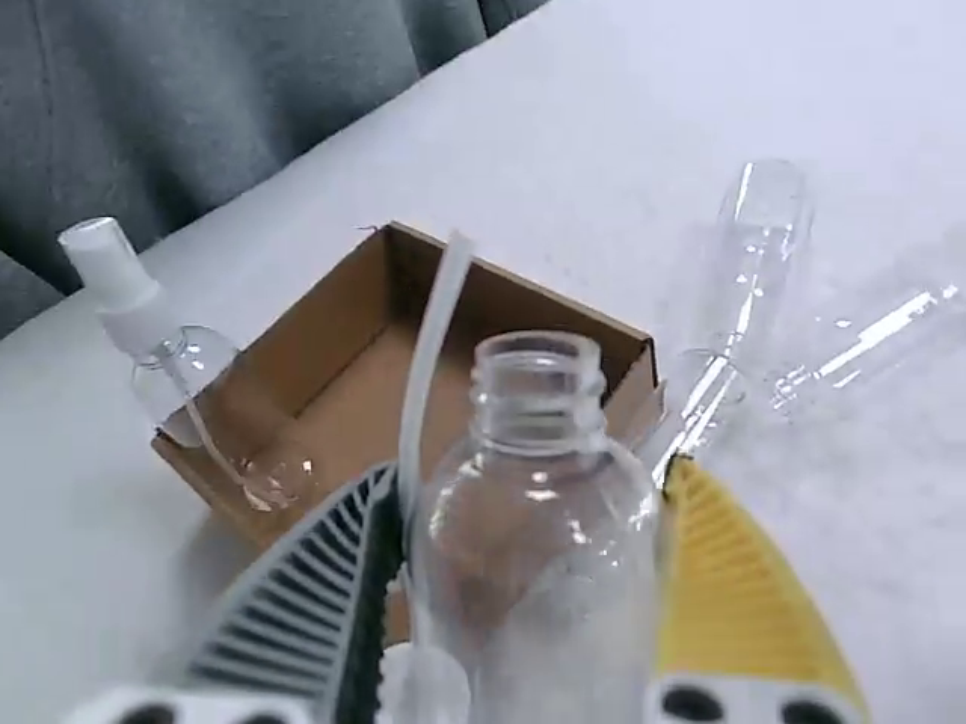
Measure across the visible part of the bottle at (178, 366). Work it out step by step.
Physical size ≈ 3.4 cm
Opposite edges: (138, 399), (218, 335)
Size in the image = √((218 - 138)² + (399 - 335)²) = 102 px
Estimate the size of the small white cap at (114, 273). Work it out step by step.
Physical size ≈ 4.4 cm
Opposite edges: (87, 220), (153, 347)
Size in the image = √((153 - 87)² + (347 - 220)²) = 143 px
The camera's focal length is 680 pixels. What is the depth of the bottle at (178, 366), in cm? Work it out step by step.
Distance = focal length × physical size / size in the image = 680 × 3.4 / 102 = 22.7 cm
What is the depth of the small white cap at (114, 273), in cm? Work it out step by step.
Distance = focal length × physical size / size in the image = 680 × 4.4 / 143 = 20.9 cm
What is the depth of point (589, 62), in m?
0.42
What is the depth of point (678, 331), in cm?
30.6
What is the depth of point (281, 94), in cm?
43.6
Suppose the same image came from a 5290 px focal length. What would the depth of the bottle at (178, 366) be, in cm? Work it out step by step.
Distance = focal length × physical size / size in the image = 5290 × 3.4 / 102 = 176.3 cm
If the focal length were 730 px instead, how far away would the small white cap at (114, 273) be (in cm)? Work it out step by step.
Distance = focal length × physical size / size in the image = 730 × 4.4 / 143 = 22.5 cm
